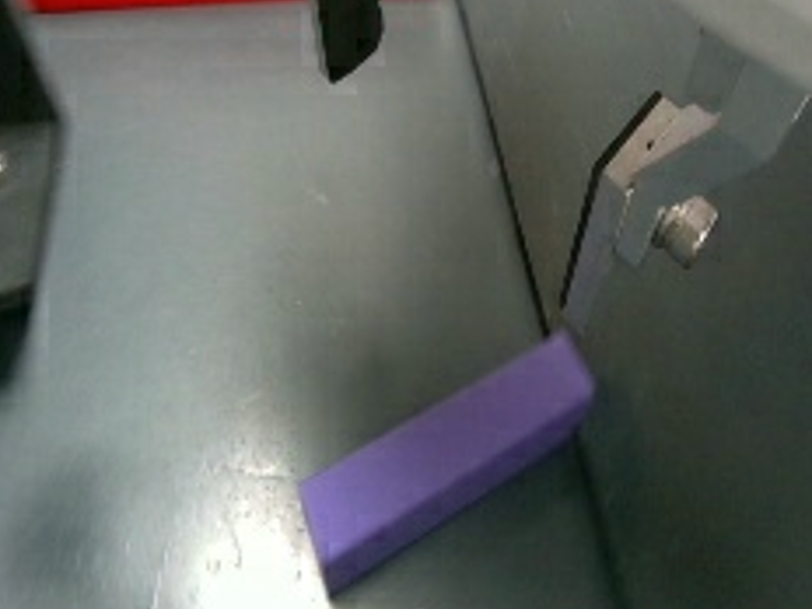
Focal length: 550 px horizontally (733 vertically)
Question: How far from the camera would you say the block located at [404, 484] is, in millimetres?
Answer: Along the camera's viewing axis, the block located at [404, 484] is 169mm out.

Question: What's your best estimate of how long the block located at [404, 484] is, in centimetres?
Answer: Along its longest axis, the block located at [404, 484] measures 10.0cm.

